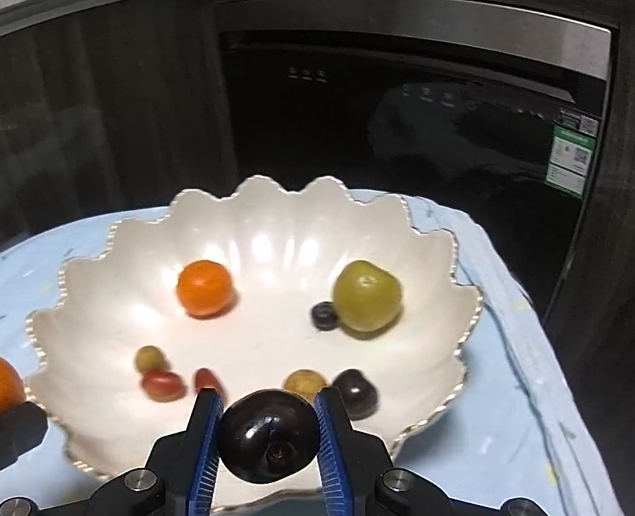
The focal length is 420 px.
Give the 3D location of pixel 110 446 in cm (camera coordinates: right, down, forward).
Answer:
(-11.0, 10.1, 19.3)

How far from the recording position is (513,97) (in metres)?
0.378

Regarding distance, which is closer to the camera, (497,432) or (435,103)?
(497,432)

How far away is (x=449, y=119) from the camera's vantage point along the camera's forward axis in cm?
44.7

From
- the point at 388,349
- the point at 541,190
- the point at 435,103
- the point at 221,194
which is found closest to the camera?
the point at 388,349

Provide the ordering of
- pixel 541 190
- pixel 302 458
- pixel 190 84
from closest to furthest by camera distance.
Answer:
1. pixel 302 458
2. pixel 541 190
3. pixel 190 84

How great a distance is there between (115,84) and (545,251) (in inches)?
25.50

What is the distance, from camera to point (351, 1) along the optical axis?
0.443 meters

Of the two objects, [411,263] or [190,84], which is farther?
[190,84]

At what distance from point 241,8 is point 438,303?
1.796ft

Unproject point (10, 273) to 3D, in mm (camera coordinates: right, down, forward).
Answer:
(-340, 11, 384)

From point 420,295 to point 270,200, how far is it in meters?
0.155

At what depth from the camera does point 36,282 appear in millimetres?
368

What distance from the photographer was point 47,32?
0.459m

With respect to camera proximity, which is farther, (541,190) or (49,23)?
(49,23)

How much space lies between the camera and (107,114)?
23.23 inches

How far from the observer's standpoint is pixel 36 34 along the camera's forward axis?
0.447 meters

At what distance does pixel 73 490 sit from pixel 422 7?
1.718ft

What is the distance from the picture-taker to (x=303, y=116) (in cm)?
60.6

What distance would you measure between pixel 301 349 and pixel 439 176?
0.308 meters

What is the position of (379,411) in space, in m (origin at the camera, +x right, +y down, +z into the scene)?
(0.038, 0.088, 0.234)

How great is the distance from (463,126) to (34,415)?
18.16 inches

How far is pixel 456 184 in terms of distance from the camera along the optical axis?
48.2 cm
